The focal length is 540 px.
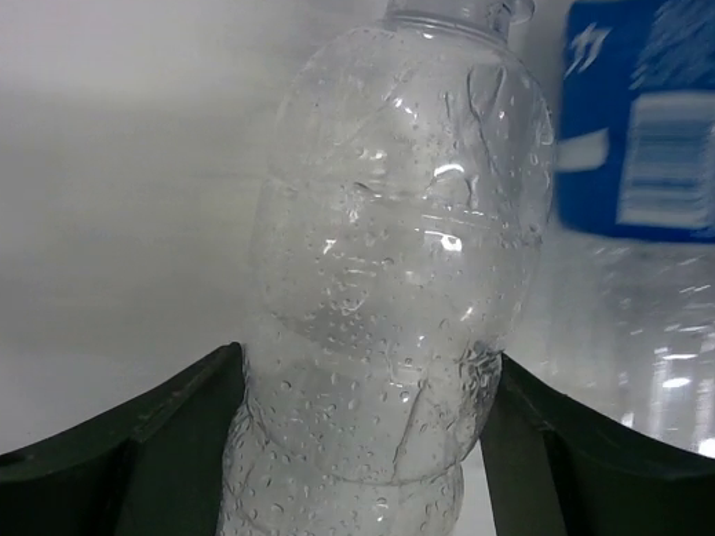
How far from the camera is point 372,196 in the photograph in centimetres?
11.1

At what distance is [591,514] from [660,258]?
0.546 feet

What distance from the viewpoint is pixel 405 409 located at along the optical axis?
114 mm

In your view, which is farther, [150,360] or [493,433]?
[150,360]

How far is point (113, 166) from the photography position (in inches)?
6.65

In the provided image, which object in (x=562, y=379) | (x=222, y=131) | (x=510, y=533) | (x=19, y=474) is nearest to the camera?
(x=19, y=474)

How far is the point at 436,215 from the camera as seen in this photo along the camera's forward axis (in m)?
0.110

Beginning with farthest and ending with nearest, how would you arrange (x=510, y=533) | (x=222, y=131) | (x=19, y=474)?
(x=222, y=131)
(x=510, y=533)
(x=19, y=474)

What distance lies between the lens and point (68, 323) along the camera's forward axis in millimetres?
175

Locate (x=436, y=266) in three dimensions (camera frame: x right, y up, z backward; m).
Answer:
(0.016, 0.000, -0.110)

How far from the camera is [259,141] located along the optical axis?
17.4 cm

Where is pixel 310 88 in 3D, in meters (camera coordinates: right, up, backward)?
(-0.010, 0.039, -0.120)

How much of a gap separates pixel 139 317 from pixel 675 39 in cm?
17.5

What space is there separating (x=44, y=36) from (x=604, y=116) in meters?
0.160

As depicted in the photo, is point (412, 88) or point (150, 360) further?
point (150, 360)

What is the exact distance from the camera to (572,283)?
19.7 cm

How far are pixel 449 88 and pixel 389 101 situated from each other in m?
0.013

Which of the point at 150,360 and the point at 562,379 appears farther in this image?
the point at 562,379

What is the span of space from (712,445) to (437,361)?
7.18 inches

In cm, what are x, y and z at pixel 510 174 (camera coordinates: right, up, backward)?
(3.3, 2.0, -11.7)

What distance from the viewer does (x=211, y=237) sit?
17.7 cm

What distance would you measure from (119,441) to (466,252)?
7.2 cm

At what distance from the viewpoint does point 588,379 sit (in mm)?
206
